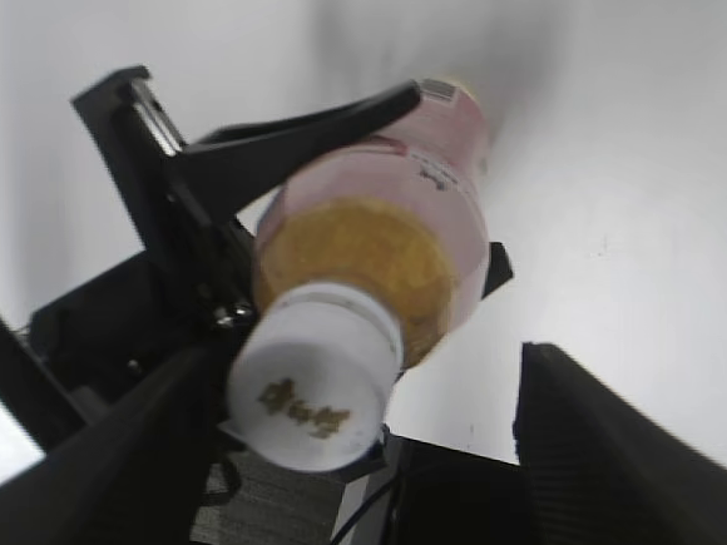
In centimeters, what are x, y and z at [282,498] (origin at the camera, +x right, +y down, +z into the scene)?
(-17.2, 47.9, 132.8)

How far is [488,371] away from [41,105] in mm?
323

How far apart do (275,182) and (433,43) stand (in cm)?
15.8

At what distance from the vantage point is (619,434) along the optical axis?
85mm

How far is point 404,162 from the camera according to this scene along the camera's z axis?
0.556ft

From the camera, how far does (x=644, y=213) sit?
0.302 metres

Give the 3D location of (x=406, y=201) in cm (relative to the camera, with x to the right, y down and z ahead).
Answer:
(1.1, -1.8, 15.7)

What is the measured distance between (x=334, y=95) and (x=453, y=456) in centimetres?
23.2

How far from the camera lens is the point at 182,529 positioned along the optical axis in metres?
0.104

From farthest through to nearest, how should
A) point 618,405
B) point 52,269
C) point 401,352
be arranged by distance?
1. point 52,269
2. point 401,352
3. point 618,405

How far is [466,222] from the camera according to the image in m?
0.165

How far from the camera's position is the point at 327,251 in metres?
0.150

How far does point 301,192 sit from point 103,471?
0.103 m

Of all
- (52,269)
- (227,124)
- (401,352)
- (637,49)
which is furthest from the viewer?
(52,269)

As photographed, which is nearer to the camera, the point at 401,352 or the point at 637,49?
the point at 401,352

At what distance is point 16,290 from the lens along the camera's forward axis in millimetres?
460

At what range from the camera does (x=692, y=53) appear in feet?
0.902

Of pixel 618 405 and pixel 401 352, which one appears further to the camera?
pixel 401 352

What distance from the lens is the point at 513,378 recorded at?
35.6cm

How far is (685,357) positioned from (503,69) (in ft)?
0.571

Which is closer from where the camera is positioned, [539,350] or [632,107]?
[539,350]

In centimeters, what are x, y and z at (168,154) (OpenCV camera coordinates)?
(-6.5, -4.0, 20.7)

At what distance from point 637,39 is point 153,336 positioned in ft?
0.804
